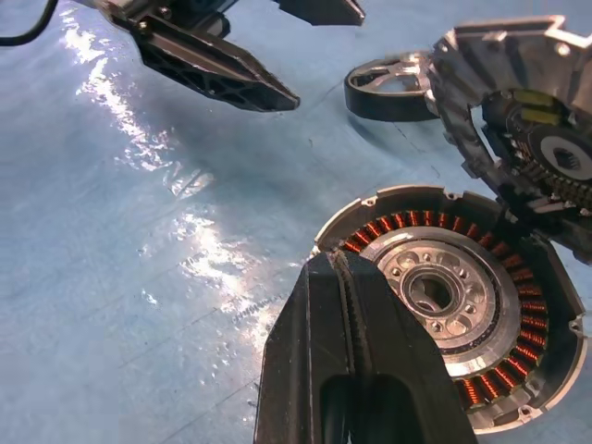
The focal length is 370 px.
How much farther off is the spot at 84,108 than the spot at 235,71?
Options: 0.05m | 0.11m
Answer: 0.11m
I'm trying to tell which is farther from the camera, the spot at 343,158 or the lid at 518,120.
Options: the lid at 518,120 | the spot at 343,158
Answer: the spot at 343,158
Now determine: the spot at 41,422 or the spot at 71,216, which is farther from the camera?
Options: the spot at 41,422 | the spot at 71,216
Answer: the spot at 71,216
